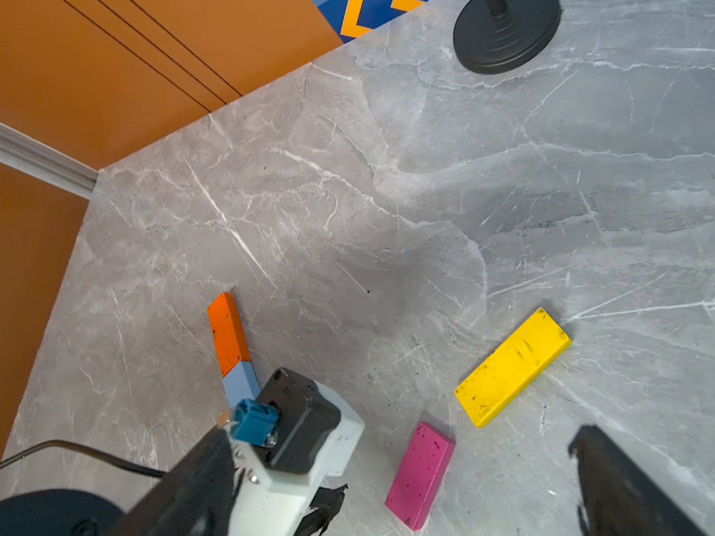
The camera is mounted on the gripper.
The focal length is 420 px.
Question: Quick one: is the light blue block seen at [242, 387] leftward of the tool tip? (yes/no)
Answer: Yes.

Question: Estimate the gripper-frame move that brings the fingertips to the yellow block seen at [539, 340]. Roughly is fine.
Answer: Right 0.10 meters, down 0.12 meters, forward 0.17 meters.

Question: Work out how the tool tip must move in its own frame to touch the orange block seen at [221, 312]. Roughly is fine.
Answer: Left 0.21 meters, down 0.22 meters, forward 0.31 meters.

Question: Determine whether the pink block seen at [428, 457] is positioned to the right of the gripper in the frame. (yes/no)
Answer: Yes.

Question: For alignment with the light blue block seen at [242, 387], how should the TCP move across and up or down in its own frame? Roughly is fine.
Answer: Left 0.17 meters, down 0.24 meters.

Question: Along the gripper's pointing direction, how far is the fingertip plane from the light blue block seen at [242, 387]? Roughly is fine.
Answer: About 0.24 meters.

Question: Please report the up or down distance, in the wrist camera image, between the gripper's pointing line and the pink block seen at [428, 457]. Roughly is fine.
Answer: Down 0.20 meters.

